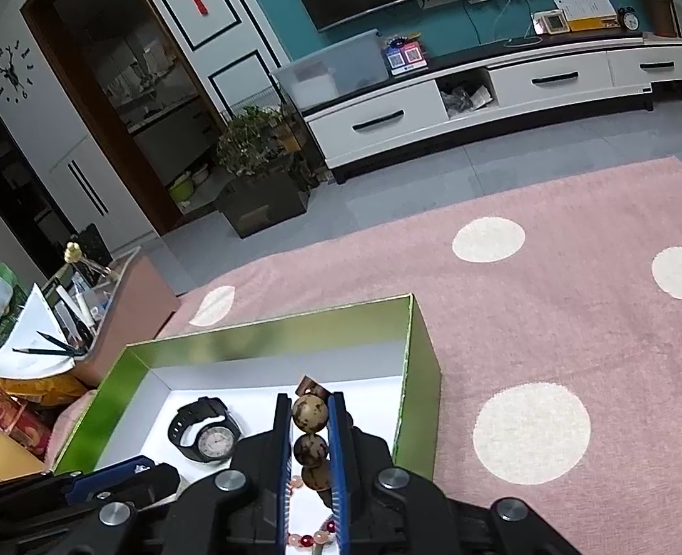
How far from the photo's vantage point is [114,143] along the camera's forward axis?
7.260ft

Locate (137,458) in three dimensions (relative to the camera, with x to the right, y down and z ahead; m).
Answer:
(-0.118, 0.105, 0.185)

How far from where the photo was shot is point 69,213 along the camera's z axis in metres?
2.520

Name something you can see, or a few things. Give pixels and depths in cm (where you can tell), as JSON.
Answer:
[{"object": "brown wooden bead bracelet", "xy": [310, 432]}, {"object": "box", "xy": [418, 363], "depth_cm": 19.9}]

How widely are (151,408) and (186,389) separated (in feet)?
0.137

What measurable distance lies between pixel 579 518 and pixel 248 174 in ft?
6.198

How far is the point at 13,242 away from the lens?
2.687 m

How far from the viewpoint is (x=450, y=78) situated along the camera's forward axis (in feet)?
4.972

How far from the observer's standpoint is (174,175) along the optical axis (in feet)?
9.827

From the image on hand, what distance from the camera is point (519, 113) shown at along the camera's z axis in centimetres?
145.9

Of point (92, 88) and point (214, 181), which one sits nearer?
point (92, 88)

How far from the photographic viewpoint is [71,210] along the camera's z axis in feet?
8.165

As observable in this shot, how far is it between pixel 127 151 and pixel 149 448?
103.63 inches

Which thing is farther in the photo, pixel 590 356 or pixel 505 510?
pixel 590 356

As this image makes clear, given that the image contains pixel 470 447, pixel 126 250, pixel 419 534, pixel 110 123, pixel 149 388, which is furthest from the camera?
pixel 126 250

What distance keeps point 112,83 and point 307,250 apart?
4.130 m

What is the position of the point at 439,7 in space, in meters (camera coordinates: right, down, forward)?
(0.493, -1.300, 1.475)

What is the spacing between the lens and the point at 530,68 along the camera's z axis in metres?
1.319
